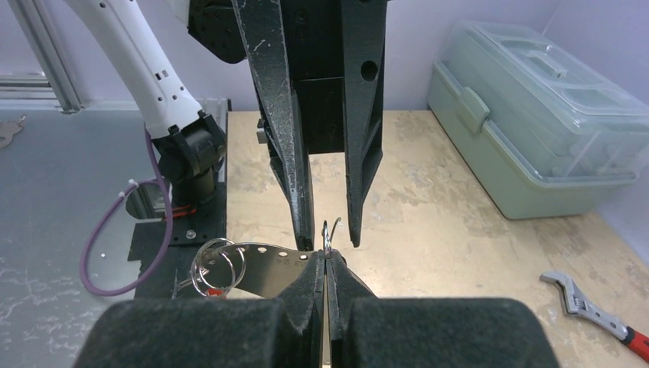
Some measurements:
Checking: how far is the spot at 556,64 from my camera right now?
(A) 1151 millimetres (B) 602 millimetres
(B) 602 millimetres
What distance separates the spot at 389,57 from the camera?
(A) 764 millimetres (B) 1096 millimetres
(A) 764 millimetres
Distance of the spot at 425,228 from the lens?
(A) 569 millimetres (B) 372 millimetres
(A) 569 millimetres
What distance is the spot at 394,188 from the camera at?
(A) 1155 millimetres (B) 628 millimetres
(B) 628 millimetres
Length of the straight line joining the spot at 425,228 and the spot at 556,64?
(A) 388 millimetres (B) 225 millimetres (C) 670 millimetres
(A) 388 millimetres
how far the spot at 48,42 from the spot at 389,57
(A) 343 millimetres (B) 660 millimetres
(B) 660 millimetres
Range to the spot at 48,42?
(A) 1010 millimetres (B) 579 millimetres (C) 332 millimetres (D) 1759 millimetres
(B) 579 millimetres
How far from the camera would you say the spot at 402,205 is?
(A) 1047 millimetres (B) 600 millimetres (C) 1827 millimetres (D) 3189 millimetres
(B) 600 millimetres
